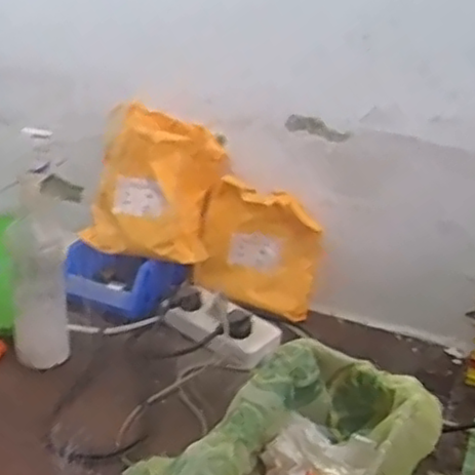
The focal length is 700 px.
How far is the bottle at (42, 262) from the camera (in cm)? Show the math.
Edges: (34, 179), (39, 370)
Actual size ≈ 22.0 cm
Size in pixels = sqrt((39 - 34)^2 + (370 - 179)^2) = 191 px
Distance from the camera = focal length * actual size / size in pixels = 700 * 22.0 / 191 = 80.6 cm
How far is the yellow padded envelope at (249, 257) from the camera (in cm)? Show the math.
Edges: (201, 228), (319, 267)
Actual size ≈ 16.7 cm
Size in pixels = sqrt((319 - 201)^2 + (267 - 228)^2) = 124 px
Distance from the camera = focal length * actual size / size in pixels = 700 * 16.7 / 124 = 94.3 cm
